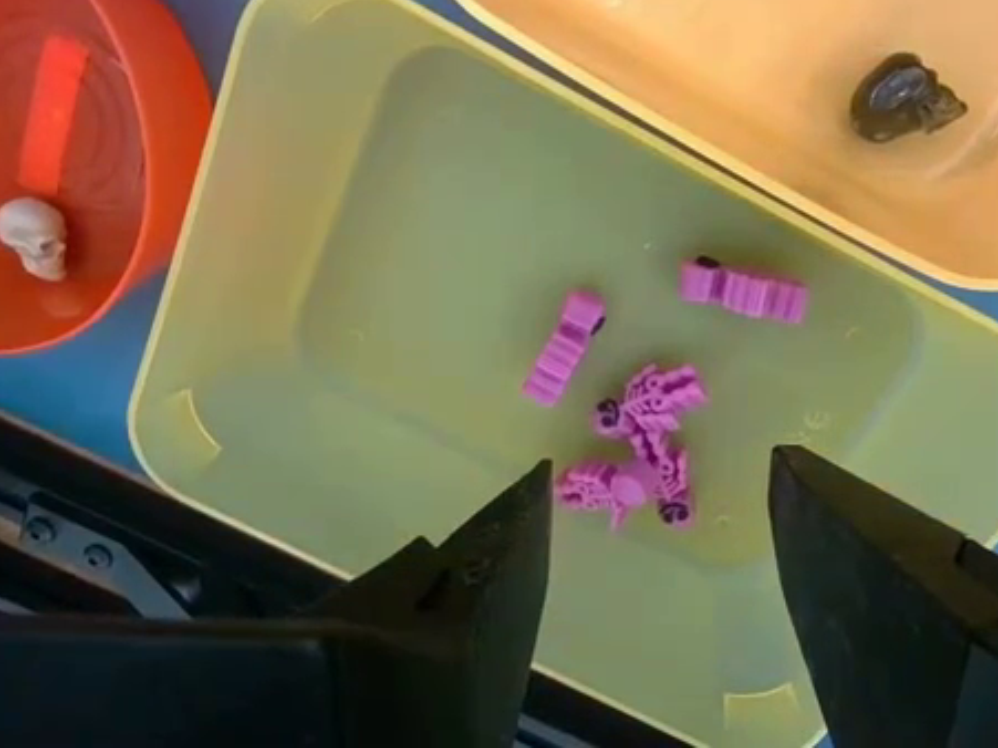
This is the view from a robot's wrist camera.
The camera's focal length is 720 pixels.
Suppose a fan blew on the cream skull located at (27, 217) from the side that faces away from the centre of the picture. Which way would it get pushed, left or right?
Right.
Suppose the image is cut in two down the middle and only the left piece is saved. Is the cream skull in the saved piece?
Yes.
